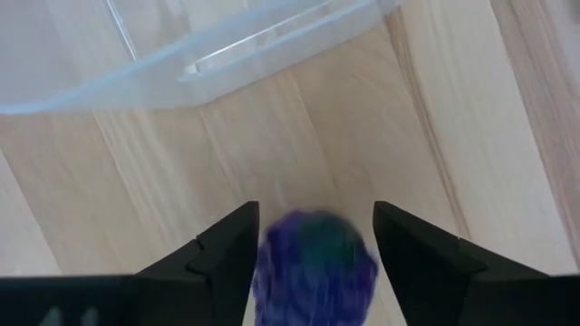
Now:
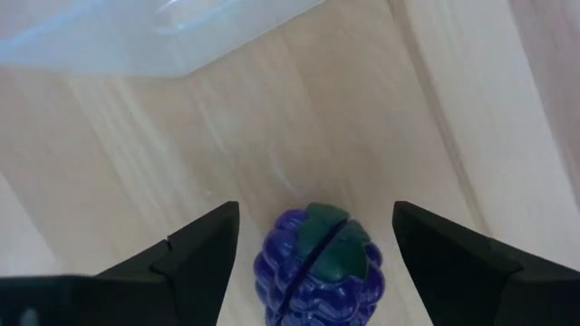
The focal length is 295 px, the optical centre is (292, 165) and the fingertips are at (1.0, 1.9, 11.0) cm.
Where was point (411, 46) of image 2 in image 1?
[413, 87]
